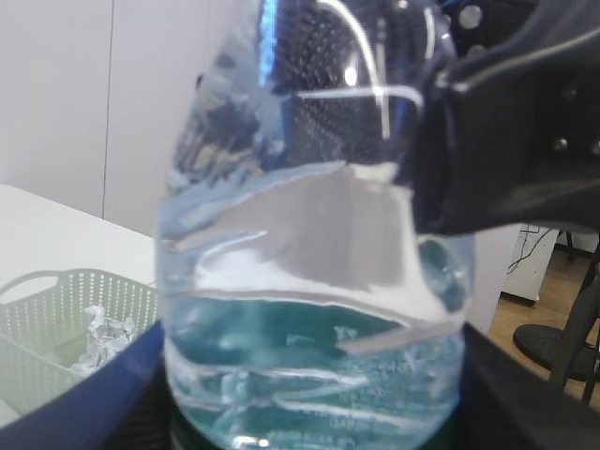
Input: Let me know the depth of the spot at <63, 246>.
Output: 82.1 centimetres.
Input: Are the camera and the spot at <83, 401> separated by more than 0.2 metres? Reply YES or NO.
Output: NO.
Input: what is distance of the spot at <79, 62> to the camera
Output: 111.9 centimetres.
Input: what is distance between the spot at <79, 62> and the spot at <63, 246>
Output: 52.7 centimetres.
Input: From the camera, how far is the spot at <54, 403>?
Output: 7.4 centimetres.
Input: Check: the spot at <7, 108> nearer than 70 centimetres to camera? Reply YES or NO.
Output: NO.
